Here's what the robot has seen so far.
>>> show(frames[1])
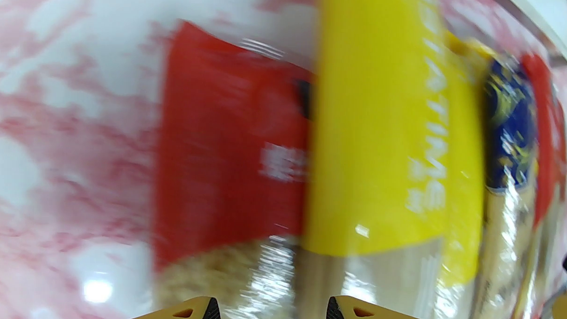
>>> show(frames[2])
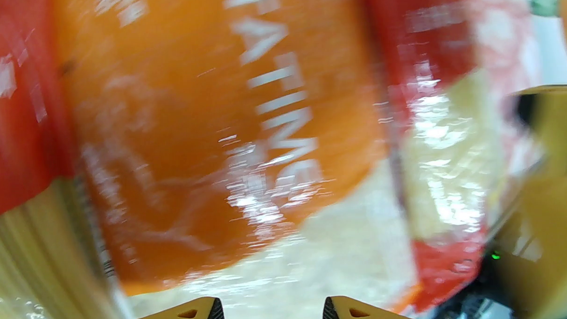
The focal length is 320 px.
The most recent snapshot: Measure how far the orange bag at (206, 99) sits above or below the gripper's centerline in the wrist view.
1.6 in up
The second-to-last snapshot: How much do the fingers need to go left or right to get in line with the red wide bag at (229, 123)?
0.3 in to the left
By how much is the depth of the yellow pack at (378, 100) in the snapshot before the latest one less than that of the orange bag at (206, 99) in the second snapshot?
0.9 in
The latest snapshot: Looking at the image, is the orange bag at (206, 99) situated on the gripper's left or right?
left
